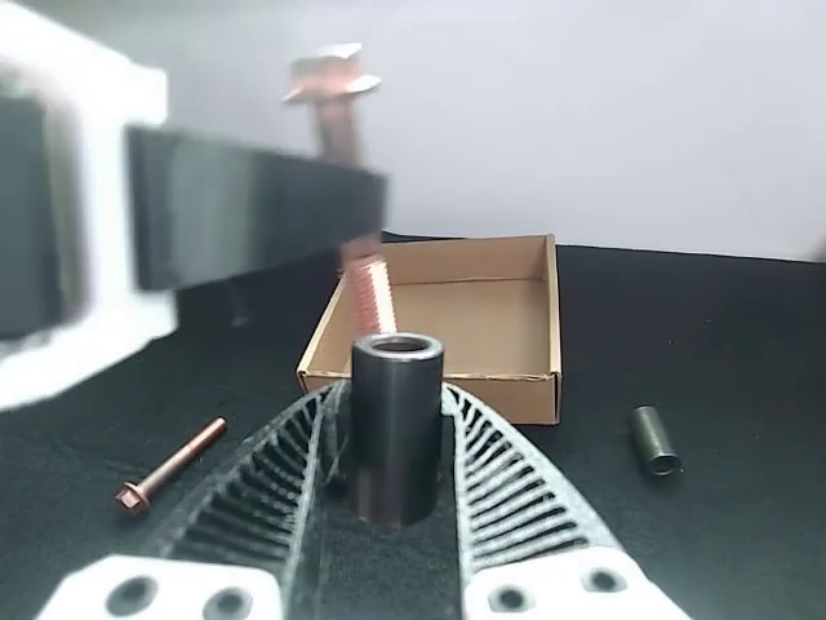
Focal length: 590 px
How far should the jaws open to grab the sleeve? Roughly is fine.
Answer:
2 cm
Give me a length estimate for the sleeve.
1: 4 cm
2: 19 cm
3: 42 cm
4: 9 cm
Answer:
1
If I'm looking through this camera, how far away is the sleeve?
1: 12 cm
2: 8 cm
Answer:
1
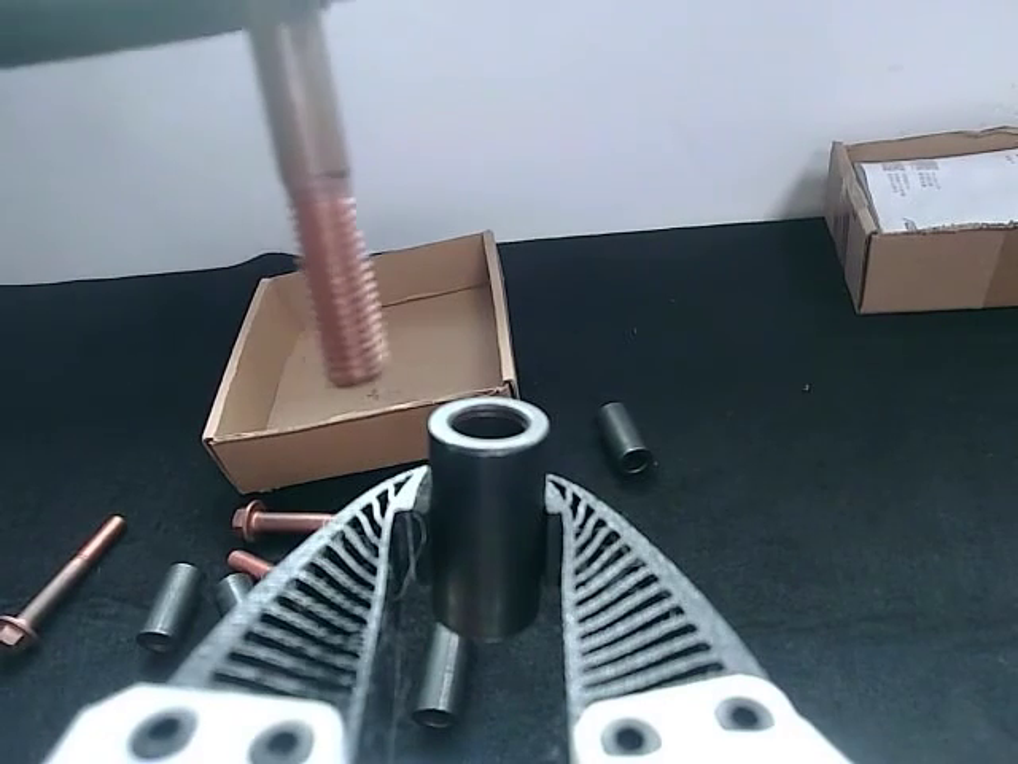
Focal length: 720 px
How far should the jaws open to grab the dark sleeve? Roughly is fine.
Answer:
2 cm
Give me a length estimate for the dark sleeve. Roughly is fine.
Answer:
4 cm
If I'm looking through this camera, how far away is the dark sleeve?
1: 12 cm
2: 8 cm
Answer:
1
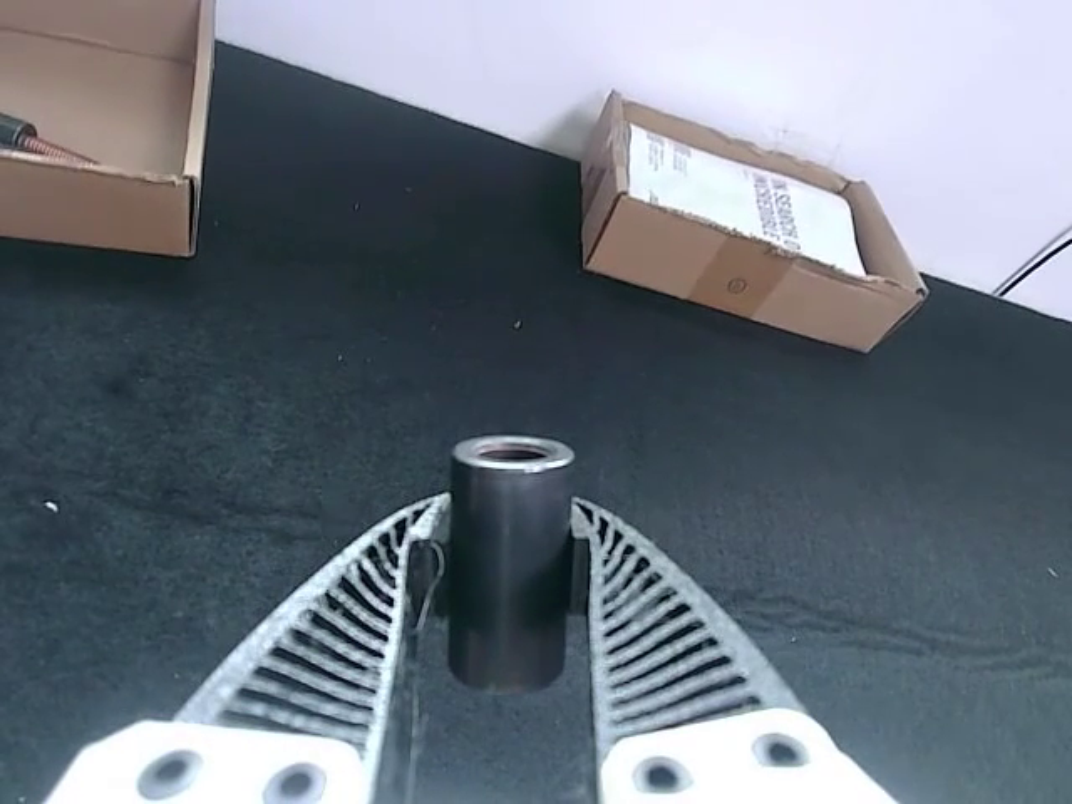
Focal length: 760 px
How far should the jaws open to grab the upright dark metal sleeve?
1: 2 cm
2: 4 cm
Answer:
1
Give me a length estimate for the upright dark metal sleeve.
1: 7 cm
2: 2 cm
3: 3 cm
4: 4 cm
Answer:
4
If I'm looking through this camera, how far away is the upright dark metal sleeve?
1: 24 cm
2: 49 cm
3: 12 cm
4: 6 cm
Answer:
3
